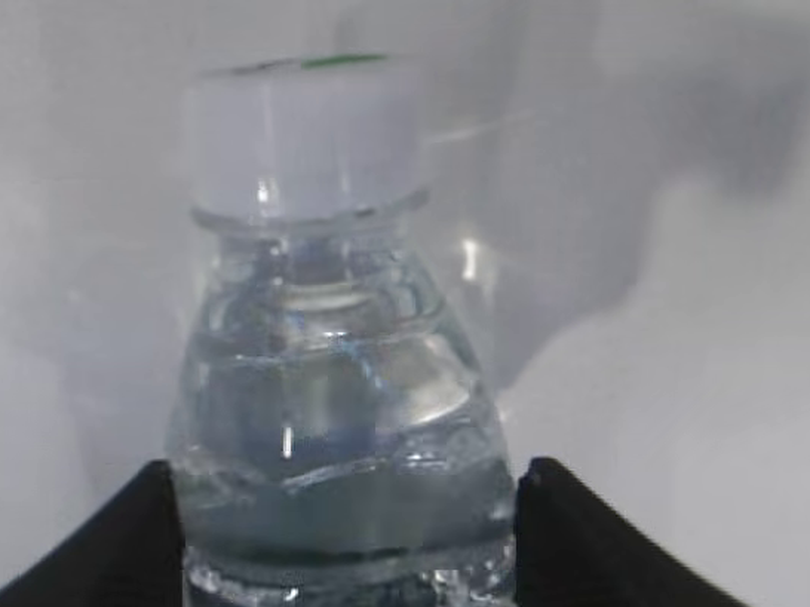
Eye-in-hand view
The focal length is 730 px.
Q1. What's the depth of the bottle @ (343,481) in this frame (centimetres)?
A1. 12.0cm

